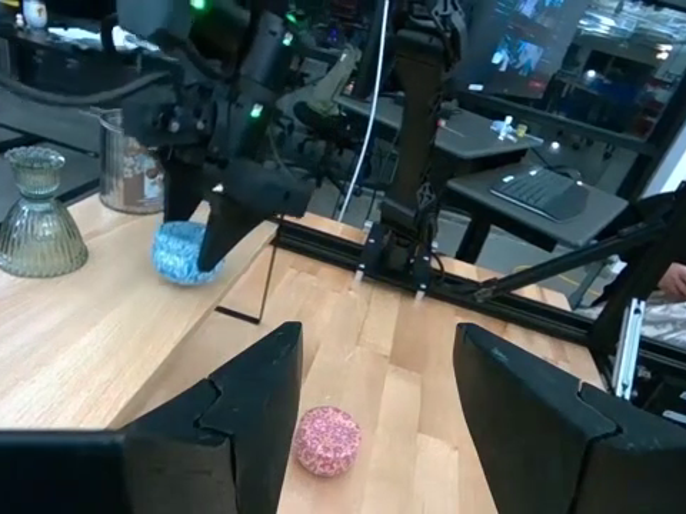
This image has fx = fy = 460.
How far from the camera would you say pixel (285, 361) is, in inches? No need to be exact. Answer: 3
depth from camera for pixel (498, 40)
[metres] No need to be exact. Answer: 1.17
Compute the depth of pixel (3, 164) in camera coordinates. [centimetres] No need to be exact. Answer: 252
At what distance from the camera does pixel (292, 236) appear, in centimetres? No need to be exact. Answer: 83
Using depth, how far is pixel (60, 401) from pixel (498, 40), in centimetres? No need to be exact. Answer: 123
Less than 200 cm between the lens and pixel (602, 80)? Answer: no
